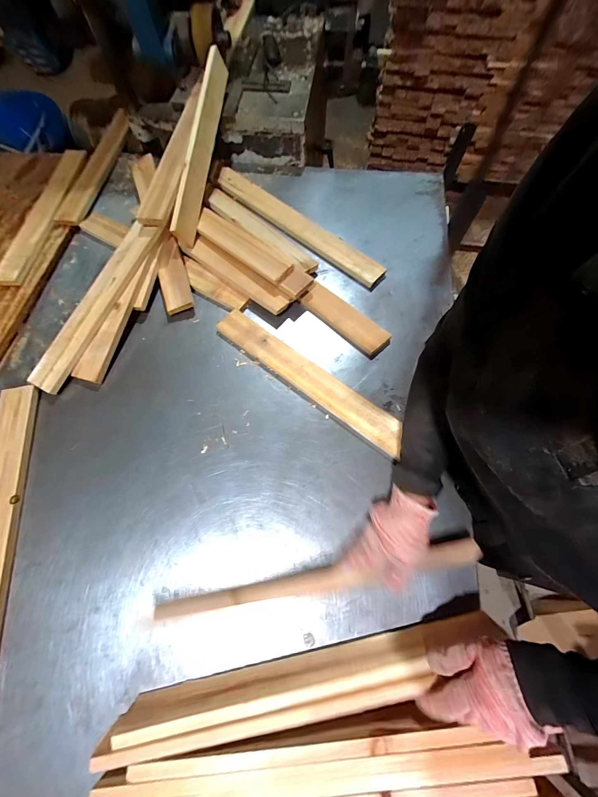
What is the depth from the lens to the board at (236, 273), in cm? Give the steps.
Opposite edges: (194, 246), (285, 309)
Real span across the view ≈ 24.4 cm
Apparent span = √((285 − 194)² + (309 − 246)²) = 111 px
Focal length ≈ 290 px
Distance from the camera = focal length × real span / apparent span = 290 × 24.4 / 111 = 63.7 cm
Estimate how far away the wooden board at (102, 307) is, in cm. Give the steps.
Opposite edges: (151, 227), (39, 390)
Real span across the view ≈ 39.5 cm
Apparent span = √((151 − 39)² + (390 − 227)²) = 198 px
Distance from the camera = focal length × real span / apparent span = 290 × 39.5 / 198 = 57.9 cm
